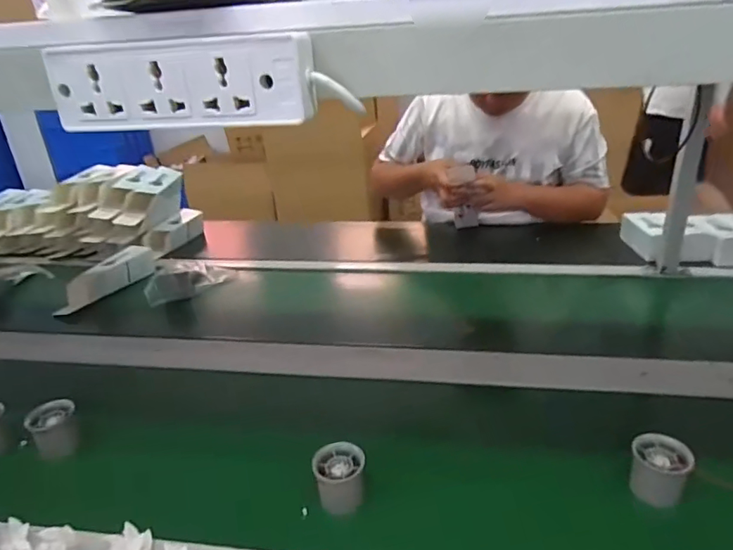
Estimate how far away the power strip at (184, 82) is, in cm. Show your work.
Edge pixels: (53, 100), (338, 82)
Physical size ≈ 17.2 cm
Size in the image = √((338 - 53)² + (100 - 82)²) = 286 px
Focal length ≈ 530 px
Depth = focal length · physical size / size in the image = 530 · 17.2 / 286 = 31.9 cm
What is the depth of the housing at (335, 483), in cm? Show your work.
Edge pixels: (339, 441), (339, 516)
Physical size ≈ 8.4 cm
Size in the image = 516 - 441 = 75 px
Depth = focal length · physical size / size in the image = 530 · 8.4 / 75 = 59.4 cm
